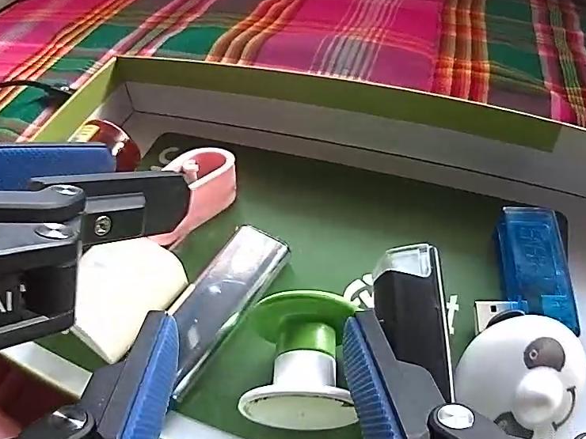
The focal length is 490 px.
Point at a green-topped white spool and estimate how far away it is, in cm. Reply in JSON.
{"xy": [298, 350], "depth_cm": 12.4}
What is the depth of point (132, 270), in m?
0.155
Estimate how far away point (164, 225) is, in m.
0.143
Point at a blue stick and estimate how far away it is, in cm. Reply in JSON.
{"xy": [535, 265], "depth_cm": 14.1}
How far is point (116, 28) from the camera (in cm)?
32.6
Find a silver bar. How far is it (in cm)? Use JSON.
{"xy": [231, 288], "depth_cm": 15.8}
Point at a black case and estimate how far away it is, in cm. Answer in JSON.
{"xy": [411, 304], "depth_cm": 12.9}
